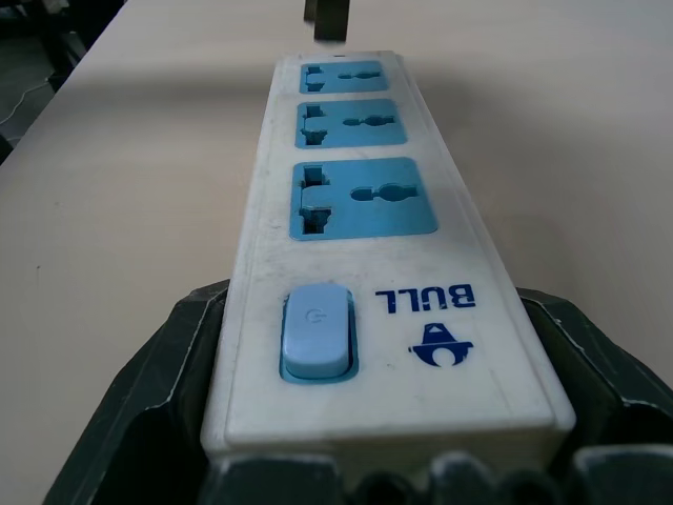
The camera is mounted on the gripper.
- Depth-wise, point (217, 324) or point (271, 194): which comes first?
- Point (217, 324).
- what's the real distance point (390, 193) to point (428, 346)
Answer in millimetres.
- 47 mm.
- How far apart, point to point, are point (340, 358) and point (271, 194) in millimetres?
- 51 mm.
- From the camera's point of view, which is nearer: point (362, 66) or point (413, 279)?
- Point (413, 279).
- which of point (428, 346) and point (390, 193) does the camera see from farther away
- Point (390, 193).
